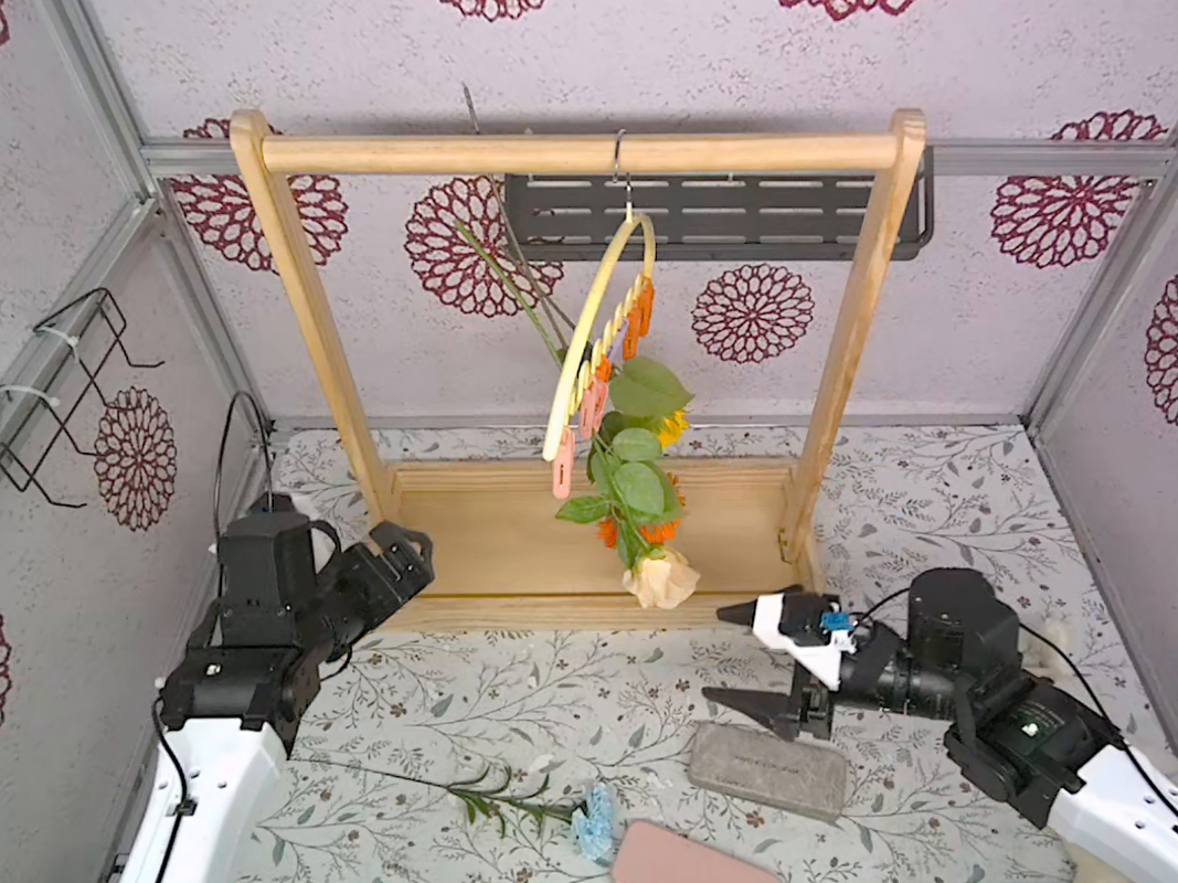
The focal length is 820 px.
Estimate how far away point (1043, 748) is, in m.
0.535
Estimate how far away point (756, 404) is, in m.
1.274
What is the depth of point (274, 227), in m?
0.681
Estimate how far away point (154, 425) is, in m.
1.014
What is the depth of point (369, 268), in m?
1.076
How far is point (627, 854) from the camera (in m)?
0.825
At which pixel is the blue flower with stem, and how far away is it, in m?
(594, 809), 0.822 m
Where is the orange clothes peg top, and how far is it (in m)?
(645, 301), 0.958 m
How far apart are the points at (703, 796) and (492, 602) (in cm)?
32.5
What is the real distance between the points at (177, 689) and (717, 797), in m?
0.563
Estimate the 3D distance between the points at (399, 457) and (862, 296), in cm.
71.6
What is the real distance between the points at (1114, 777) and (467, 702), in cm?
65.7
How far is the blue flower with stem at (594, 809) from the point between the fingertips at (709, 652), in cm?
25.2
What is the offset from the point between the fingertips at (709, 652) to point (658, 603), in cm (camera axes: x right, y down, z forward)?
-3.4, -2.4, 14.1
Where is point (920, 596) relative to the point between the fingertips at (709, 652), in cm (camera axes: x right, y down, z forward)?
13.1, -6.0, -11.8
